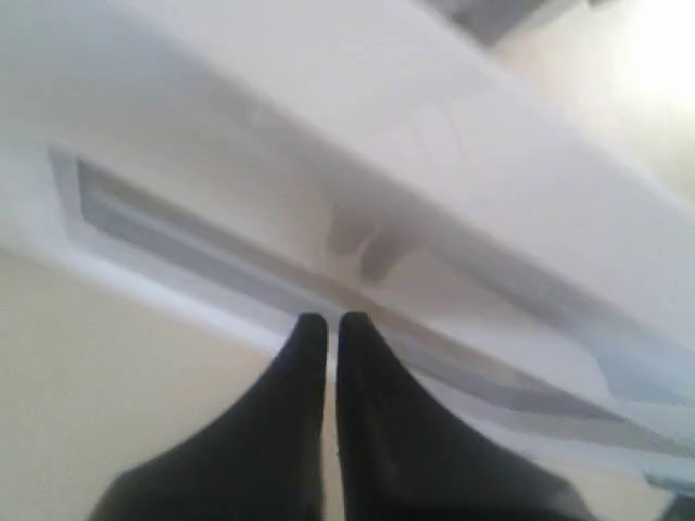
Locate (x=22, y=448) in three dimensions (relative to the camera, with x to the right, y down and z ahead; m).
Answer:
(-0.156, 0.102, 0.260)

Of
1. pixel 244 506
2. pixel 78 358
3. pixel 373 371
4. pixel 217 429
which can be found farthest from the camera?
pixel 78 358

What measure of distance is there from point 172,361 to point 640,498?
35.6 centimetres

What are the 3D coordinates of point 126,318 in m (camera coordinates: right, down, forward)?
(-0.119, 0.045, 0.292)

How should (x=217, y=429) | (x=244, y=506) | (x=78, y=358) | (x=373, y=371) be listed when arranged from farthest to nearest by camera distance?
(x=78, y=358), (x=373, y=371), (x=217, y=429), (x=244, y=506)

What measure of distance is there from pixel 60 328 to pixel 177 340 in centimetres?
5.8

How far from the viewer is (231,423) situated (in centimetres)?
7.4

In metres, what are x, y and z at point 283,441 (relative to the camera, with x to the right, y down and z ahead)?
(-0.008, 0.026, 0.068)

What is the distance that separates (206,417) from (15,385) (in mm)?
95

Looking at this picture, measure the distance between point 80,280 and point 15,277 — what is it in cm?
3.0

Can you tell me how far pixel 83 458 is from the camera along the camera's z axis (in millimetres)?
269

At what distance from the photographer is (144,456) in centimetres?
28.0

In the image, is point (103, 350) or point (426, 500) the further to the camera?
point (103, 350)

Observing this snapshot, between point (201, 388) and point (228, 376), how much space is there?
1.6 centimetres

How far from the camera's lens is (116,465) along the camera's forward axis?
27.4 cm

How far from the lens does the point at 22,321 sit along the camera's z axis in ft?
0.896

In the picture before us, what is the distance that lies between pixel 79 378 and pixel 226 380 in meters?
0.075

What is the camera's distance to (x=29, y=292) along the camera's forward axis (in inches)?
10.91

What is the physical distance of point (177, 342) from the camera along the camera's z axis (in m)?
0.299

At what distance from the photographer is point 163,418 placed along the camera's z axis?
28.7cm

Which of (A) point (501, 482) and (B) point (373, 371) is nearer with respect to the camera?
(A) point (501, 482)

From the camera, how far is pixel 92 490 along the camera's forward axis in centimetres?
26.7

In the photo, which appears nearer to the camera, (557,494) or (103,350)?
(557,494)
